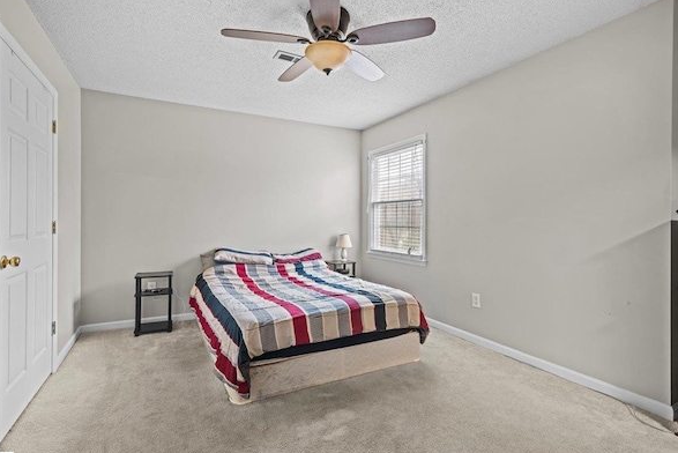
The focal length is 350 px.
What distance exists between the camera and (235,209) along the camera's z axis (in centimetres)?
441

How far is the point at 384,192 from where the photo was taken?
4.86 meters

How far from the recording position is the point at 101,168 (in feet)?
12.2

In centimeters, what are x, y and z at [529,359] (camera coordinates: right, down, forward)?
(159, 112, 303)

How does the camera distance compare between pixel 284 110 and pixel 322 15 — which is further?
pixel 284 110

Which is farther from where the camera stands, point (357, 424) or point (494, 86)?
point (494, 86)

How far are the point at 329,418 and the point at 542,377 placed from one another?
174cm

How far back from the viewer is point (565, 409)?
7.57ft

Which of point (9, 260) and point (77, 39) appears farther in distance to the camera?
point (77, 39)

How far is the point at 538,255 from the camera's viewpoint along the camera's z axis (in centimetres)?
298

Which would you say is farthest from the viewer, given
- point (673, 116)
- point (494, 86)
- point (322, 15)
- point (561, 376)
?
point (494, 86)

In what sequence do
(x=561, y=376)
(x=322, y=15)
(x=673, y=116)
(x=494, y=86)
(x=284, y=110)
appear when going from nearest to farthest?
(x=322, y=15) < (x=673, y=116) < (x=561, y=376) < (x=494, y=86) < (x=284, y=110)

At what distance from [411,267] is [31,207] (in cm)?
362

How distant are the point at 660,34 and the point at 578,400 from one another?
2420mm

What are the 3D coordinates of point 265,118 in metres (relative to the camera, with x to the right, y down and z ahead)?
(-0.98, -1.42, 4.59)

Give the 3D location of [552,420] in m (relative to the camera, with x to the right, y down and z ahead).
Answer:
(1.28, 1.16, 2.18)

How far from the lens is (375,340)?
2.77 meters

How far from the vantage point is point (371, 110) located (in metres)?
4.36

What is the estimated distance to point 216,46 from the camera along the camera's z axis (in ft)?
9.11

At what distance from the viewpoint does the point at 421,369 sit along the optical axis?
286cm

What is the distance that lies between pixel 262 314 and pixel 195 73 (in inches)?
92.4

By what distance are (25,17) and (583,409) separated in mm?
4370

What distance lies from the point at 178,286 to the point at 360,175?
291 centimetres
